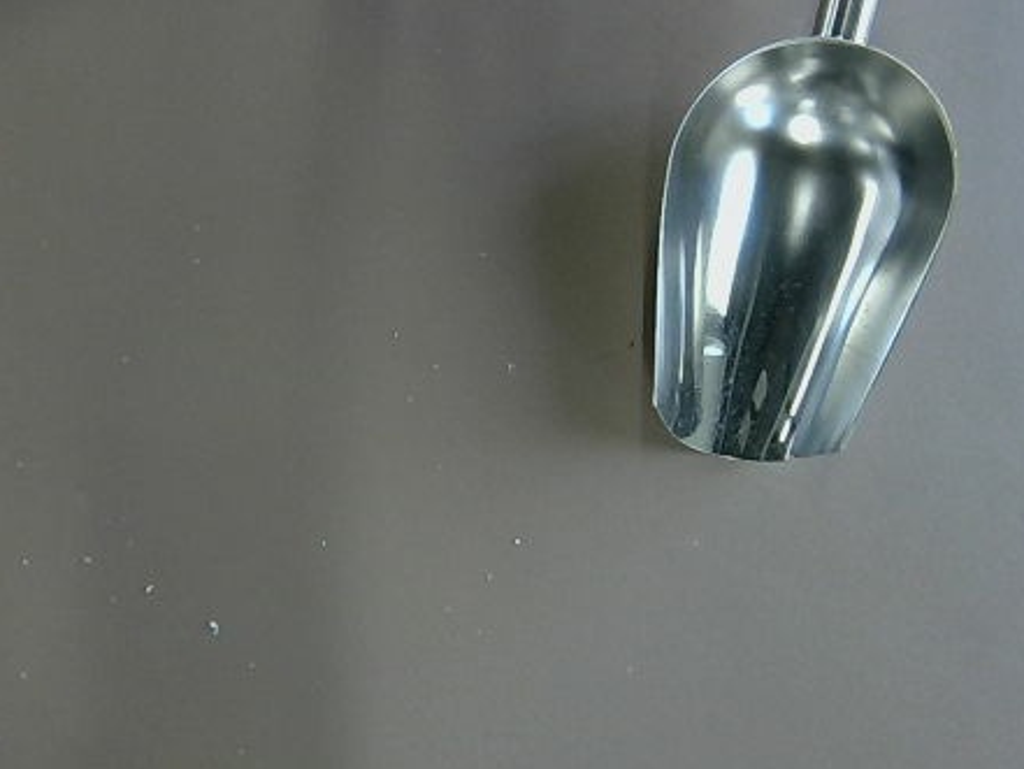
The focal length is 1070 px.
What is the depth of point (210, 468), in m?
0.391
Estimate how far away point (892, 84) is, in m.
0.356
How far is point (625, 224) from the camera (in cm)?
39.9
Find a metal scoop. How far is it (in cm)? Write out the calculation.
Position in the image: (811, 159)
Edges: (699, 97), (950, 129)
Apparent size = sqrt((950 - 699)^2 + (129 - 97)^2) = 253 px
Actual size: about 8.3 cm
Distance = focal length * actual size / apparent size = 1070 * 8.3 / 253 = 35.1 cm
